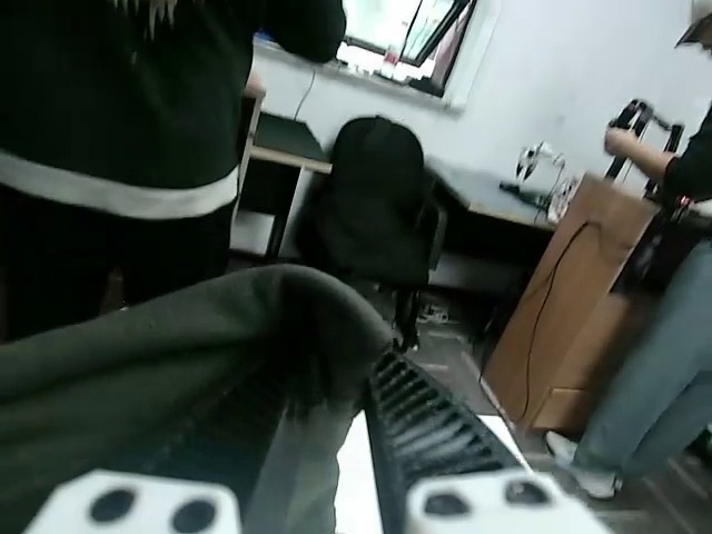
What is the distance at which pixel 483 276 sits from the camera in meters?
2.412

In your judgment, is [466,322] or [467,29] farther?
[466,322]

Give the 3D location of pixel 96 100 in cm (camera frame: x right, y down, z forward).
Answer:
(-29.8, -18.3, 55.1)

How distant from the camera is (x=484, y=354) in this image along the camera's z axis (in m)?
2.180

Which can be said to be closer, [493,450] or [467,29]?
[493,450]

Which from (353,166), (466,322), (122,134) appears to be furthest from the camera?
(466,322)

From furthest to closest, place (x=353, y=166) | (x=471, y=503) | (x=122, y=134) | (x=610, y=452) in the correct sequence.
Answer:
(x=353, y=166) → (x=610, y=452) → (x=122, y=134) → (x=471, y=503)

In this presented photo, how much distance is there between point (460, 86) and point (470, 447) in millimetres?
2138

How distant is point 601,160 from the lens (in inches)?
90.29

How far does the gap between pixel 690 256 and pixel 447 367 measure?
0.950 meters

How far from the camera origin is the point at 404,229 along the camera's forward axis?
1.963 meters

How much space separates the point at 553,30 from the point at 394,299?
1.267 m

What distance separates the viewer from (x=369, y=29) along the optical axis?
1.899 metres

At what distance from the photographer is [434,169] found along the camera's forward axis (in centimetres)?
206.8

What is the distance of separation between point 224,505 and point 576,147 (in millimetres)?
2449

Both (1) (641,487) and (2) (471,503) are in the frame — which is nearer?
(2) (471,503)

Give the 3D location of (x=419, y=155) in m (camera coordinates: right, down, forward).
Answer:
(0.208, -0.455, 2.033)

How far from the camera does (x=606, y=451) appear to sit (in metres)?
1.568

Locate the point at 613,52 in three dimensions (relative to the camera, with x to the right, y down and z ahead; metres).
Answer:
(1.018, -0.893, 2.094)

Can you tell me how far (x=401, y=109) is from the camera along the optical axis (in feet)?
6.796

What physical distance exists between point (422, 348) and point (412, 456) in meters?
2.022

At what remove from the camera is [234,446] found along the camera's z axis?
8.8 centimetres

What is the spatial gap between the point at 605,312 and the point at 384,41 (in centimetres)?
126.2
